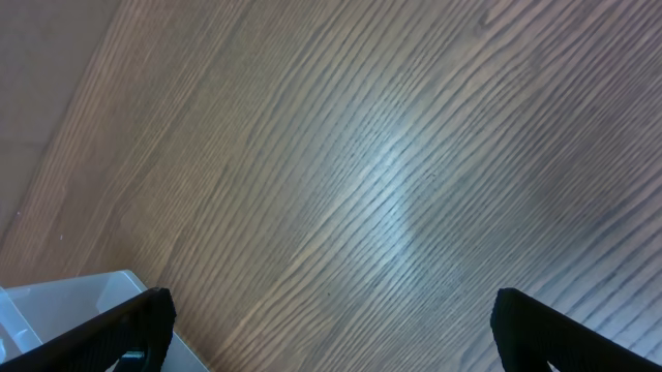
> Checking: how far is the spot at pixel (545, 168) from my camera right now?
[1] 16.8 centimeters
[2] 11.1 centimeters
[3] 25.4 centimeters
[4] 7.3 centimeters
3
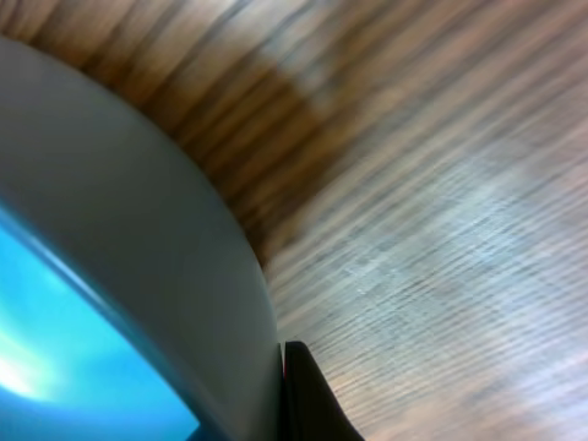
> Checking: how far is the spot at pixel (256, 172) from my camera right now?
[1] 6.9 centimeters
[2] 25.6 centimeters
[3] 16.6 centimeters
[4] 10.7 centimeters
4
